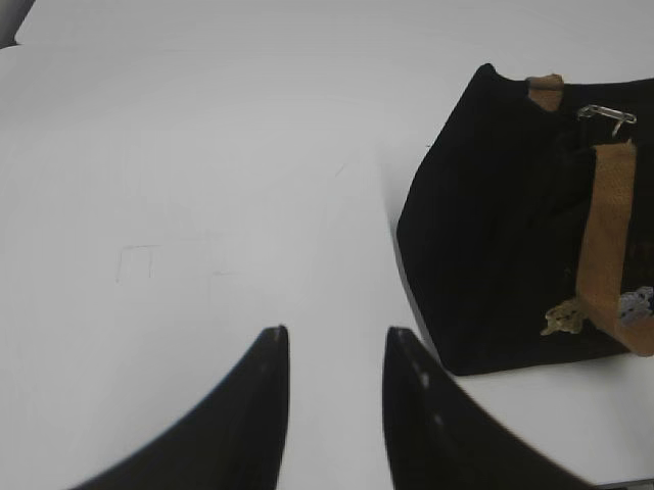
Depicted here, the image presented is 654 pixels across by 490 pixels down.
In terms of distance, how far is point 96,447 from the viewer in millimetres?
262

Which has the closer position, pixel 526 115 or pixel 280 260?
pixel 526 115

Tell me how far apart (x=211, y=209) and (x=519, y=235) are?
218mm

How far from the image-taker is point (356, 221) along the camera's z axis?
37.3 cm

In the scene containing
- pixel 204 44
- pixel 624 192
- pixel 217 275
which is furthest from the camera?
pixel 204 44

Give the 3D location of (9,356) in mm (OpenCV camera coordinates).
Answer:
(-183, 72, 289)

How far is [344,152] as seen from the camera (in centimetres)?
41.9

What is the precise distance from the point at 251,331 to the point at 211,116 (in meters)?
0.213

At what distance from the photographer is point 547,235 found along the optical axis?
0.248 metres

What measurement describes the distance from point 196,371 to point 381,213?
6.83 inches

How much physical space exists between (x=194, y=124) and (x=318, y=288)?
0.195 meters

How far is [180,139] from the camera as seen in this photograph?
0.417m

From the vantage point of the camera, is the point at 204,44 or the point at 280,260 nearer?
the point at 280,260

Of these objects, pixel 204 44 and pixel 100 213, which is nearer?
pixel 100 213

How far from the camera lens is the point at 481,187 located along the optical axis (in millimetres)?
268

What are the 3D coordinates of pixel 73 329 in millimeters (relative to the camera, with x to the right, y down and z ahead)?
(-154, 59, 303)

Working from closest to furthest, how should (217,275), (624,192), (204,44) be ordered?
(624,192), (217,275), (204,44)

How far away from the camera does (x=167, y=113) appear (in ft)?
1.434

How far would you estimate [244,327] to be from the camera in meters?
0.312

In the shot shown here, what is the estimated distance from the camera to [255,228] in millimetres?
362

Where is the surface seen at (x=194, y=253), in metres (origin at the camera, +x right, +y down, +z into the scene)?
(-0.093, 0.016, 0.344)

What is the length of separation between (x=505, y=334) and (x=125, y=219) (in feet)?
0.868

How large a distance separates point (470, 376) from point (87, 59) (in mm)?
441
